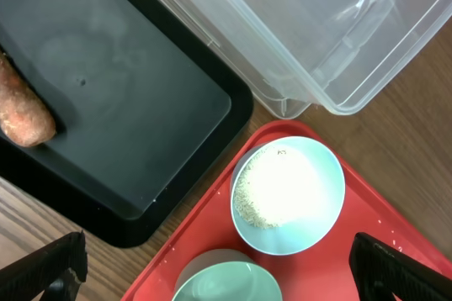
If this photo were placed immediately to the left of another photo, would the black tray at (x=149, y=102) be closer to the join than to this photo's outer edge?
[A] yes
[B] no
B
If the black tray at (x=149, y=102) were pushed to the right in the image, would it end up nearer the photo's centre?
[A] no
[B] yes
B
